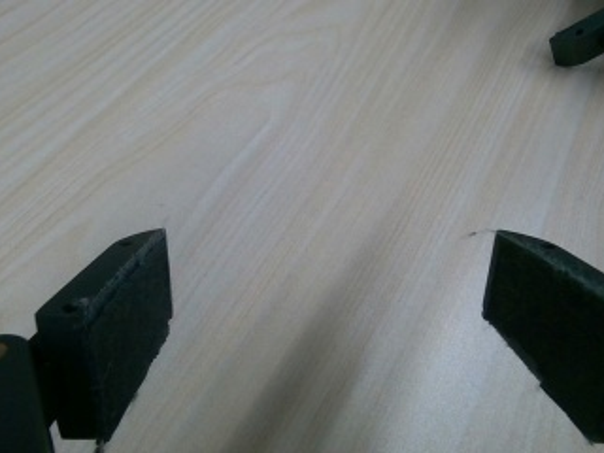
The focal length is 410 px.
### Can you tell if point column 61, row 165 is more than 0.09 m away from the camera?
Yes.

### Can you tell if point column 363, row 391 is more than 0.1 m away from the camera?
Yes.

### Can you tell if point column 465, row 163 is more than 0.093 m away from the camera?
Yes.

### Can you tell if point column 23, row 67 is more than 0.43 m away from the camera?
No.

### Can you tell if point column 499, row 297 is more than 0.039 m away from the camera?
Yes.

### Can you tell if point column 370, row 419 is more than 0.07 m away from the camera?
Yes.

